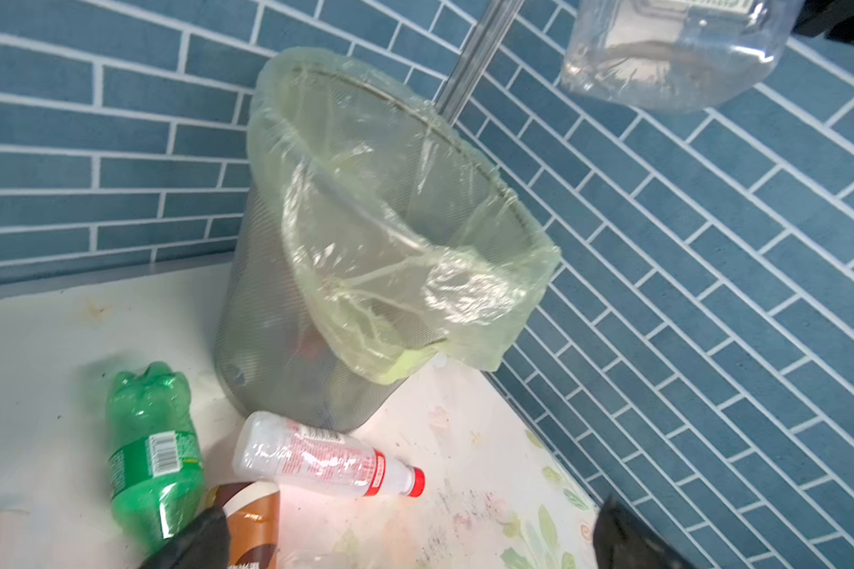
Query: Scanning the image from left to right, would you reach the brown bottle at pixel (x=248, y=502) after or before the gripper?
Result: before
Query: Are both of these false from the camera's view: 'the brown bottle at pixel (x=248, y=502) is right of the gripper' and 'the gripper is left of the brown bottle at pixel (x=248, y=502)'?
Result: yes
